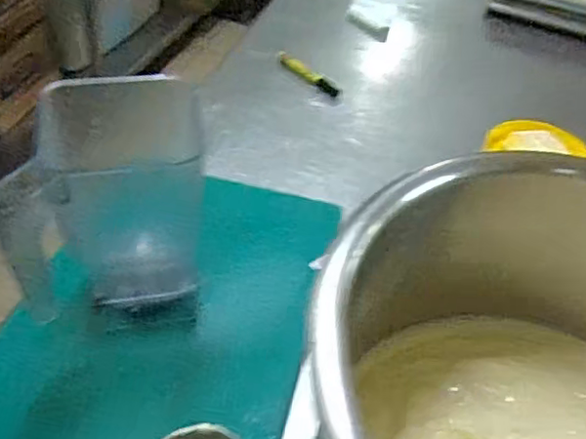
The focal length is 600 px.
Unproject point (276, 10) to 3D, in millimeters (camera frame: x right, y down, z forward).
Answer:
(-33, -433, 1249)

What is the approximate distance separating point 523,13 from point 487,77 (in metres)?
0.165

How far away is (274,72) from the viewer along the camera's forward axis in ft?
3.291

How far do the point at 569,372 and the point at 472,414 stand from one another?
98mm

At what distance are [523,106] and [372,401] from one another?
3.700 feet

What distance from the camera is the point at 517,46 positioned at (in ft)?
4.384

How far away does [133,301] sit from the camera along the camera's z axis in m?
0.619

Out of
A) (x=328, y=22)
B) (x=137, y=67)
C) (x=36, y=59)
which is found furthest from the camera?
(x=137, y=67)

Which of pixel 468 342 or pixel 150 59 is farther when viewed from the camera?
pixel 150 59

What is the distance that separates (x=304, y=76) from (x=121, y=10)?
4.632 ft

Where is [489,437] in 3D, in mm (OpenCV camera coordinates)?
(147, 163, 445)

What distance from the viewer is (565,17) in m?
1.264

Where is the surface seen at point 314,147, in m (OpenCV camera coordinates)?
(0.034, -0.110, 0.923)

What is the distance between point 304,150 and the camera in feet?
2.999

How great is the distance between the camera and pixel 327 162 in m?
0.916

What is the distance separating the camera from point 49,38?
6.275ft

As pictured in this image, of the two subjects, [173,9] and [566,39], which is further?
[173,9]

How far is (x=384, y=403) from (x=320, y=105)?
0.637m

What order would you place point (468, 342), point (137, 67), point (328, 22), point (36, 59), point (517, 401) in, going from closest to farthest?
point (517, 401) → point (468, 342) → point (328, 22) → point (36, 59) → point (137, 67)

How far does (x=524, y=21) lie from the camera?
1.301 meters

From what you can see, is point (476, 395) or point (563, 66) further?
point (563, 66)

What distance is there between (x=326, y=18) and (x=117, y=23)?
3.918 ft

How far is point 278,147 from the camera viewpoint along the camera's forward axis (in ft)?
2.949
